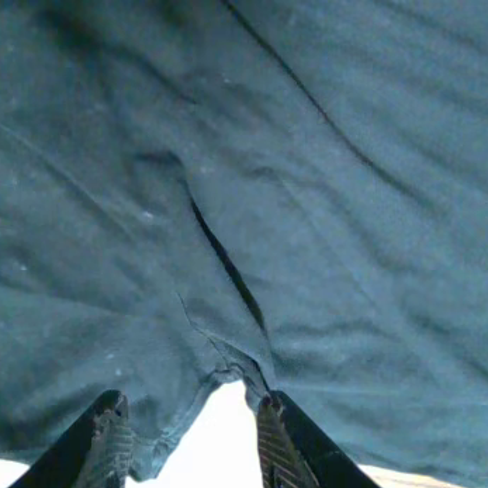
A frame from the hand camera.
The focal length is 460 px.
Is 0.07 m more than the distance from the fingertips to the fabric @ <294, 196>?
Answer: no
